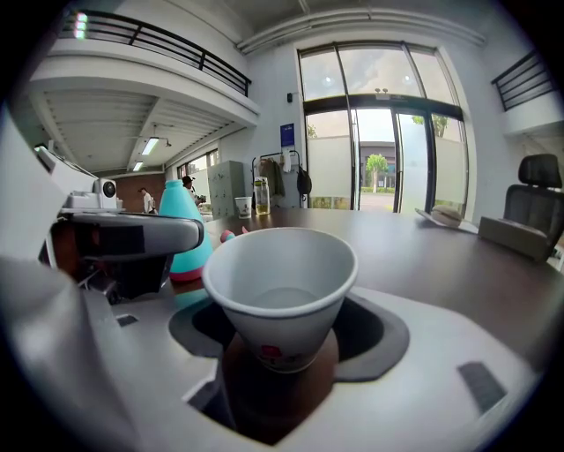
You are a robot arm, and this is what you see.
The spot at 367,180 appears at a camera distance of 2.26 m.
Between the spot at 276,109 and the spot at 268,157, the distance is 1.13 m.
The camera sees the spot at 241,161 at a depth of 3.06 m.
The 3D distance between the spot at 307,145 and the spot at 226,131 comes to 2.21 m.
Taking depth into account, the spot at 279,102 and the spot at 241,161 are 1.62 m apart.
